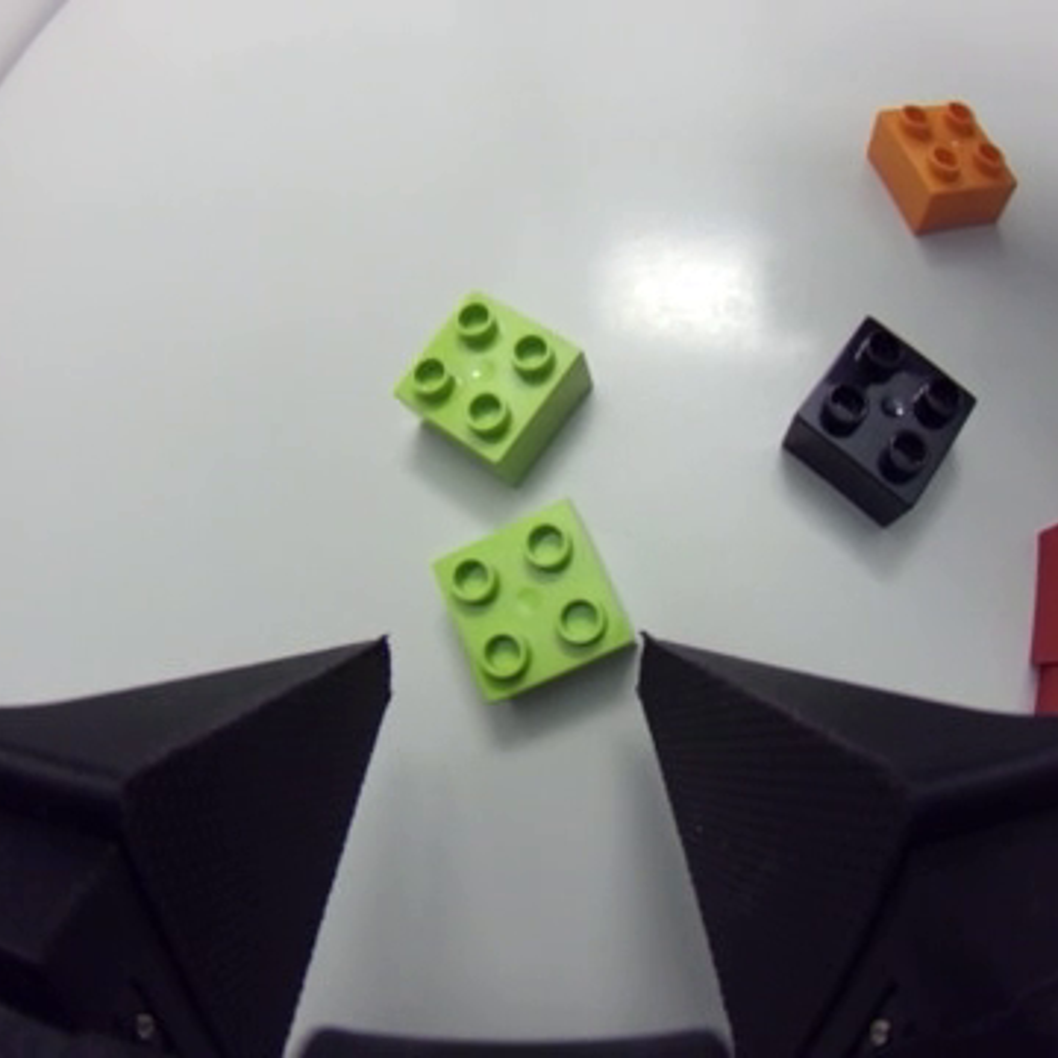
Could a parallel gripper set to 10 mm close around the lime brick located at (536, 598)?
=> no
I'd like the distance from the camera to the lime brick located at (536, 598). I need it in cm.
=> roughly 12.8 cm
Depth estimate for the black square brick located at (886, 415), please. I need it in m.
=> roughly 0.123 m
